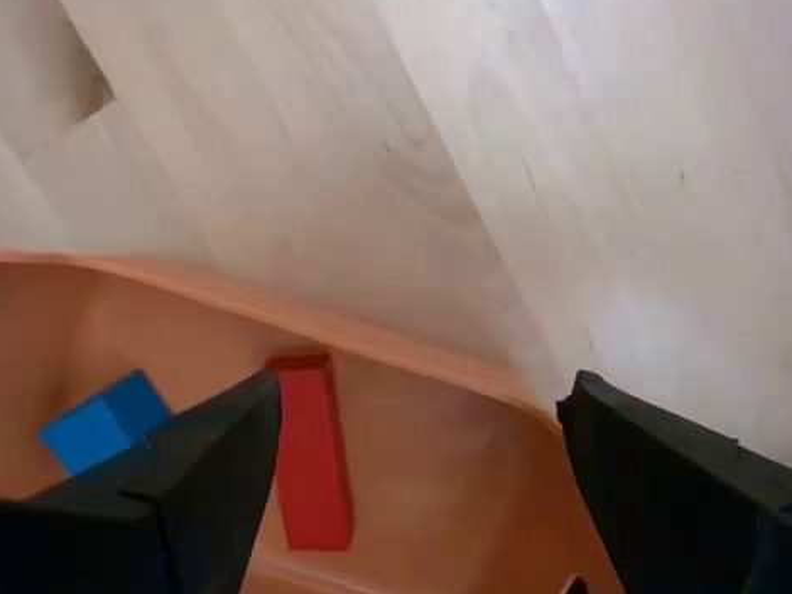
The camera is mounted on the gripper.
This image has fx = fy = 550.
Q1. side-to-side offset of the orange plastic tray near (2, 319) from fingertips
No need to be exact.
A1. 128 mm to the left

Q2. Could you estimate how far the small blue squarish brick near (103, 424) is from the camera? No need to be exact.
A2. 190 mm

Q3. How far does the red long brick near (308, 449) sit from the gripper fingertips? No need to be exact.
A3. 108 mm

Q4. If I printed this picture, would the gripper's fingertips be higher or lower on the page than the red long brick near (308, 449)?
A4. higher

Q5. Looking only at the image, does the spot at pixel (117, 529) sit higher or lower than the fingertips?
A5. lower

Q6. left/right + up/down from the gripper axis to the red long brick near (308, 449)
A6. 36 mm to the left / 69 mm down

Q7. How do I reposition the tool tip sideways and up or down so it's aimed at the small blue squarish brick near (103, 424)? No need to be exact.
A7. 106 mm to the left / 53 mm down

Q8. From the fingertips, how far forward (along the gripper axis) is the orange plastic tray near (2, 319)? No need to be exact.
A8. 60 mm

